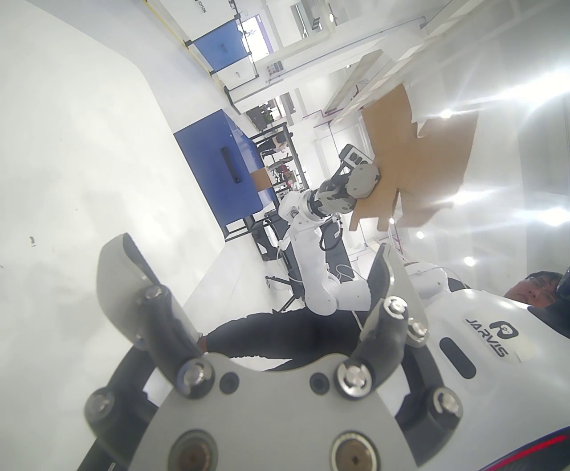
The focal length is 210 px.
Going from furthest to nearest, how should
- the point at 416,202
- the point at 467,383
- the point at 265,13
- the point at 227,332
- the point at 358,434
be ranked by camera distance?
the point at 265,13 → the point at 227,332 → the point at 467,383 → the point at 416,202 → the point at 358,434

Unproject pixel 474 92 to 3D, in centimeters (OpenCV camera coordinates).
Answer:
(429.4, -310.1, 421.2)

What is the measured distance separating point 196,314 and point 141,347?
1608 millimetres

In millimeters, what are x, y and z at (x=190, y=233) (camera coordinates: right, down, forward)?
(-223, -5, 549)

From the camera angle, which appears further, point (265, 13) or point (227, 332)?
point (265, 13)

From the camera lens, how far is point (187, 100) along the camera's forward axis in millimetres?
2849

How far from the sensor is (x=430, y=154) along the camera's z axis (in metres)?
0.23

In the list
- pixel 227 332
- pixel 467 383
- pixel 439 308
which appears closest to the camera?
pixel 467 383

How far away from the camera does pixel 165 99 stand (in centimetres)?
224.3

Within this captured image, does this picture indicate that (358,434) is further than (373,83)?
No

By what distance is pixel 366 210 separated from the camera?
0.32m

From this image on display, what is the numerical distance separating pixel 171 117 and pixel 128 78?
2.06m

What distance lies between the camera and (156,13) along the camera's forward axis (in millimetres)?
2693

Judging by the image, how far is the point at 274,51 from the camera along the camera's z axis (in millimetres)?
5264

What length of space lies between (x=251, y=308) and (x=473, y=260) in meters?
6.04

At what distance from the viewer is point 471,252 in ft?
17.27

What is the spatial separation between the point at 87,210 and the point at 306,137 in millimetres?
7921

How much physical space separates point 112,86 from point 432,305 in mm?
821

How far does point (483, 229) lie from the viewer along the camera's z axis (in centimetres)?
486.5

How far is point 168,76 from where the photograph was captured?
8.257ft

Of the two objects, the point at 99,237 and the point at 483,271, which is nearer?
the point at 99,237

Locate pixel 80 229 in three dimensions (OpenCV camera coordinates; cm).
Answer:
(-26.8, -0.8, 27.8)

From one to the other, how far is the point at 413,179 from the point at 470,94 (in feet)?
21.41
